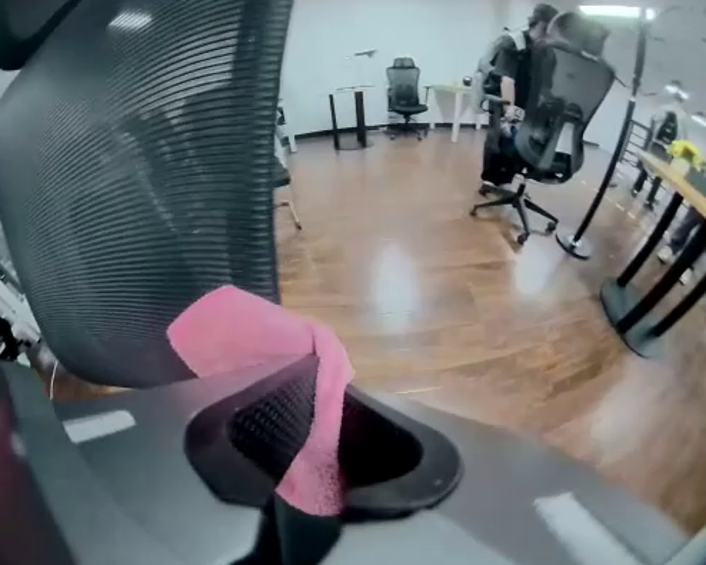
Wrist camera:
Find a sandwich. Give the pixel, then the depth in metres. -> Sandwich not visible.
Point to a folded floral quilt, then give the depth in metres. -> Not found.
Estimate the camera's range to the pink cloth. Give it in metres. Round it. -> Approximately 0.1 m.
